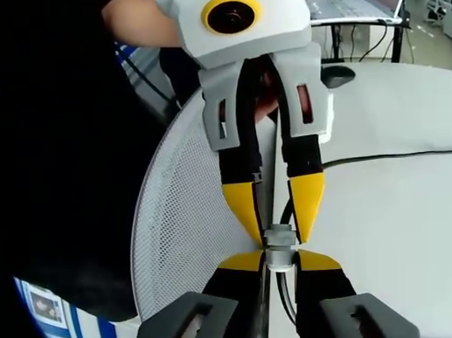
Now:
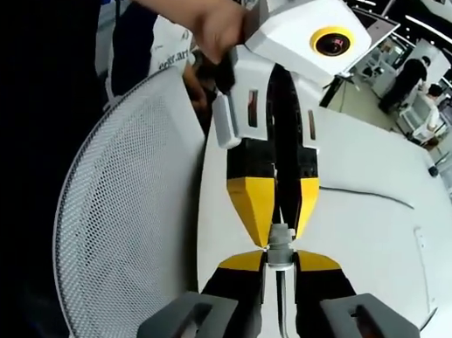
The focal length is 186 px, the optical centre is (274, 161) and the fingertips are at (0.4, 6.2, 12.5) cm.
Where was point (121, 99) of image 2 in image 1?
[174, 121]
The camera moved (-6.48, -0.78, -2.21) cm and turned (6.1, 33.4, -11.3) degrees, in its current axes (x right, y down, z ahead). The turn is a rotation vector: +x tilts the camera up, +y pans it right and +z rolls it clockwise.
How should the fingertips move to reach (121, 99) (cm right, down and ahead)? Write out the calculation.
Same point in image 1: (174, 121)
Lens distortion: too large to triangulate
Depth by eye ≈ 15.5 cm
Right of the camera ≈ -18.0 cm
Down from the camera ≈ -7.4 cm
From the fingertips = (right, down, depth) - fingertips = (-18.0, -7.4, 15.5) - (0.4, 6.2, 12.5) = (-18.4, -13.6, 3.0) cm
Between the fingers? no
